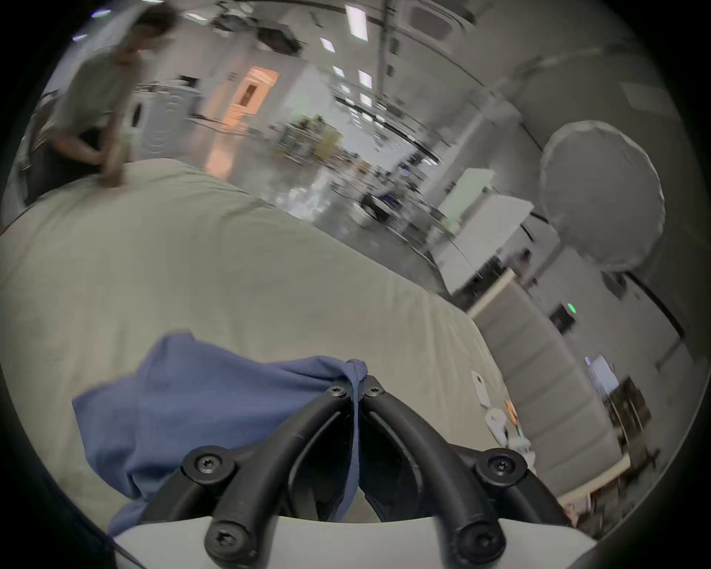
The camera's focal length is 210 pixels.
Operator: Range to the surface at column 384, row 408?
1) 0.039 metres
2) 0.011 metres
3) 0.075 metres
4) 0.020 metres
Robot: 3) 0.075 metres
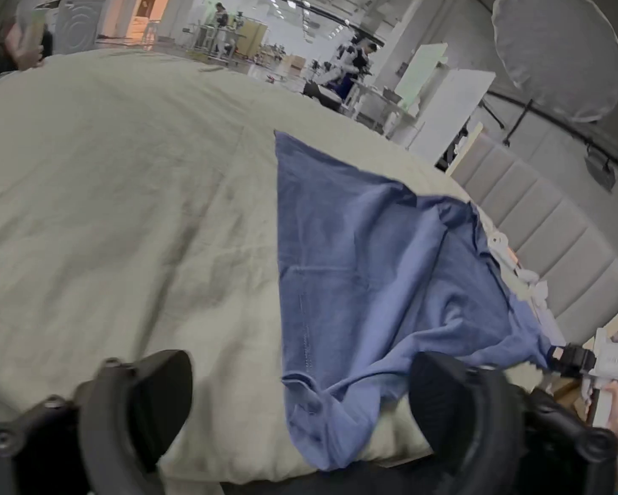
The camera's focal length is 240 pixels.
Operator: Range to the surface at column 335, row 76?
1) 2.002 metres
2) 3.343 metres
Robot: 2) 3.343 metres
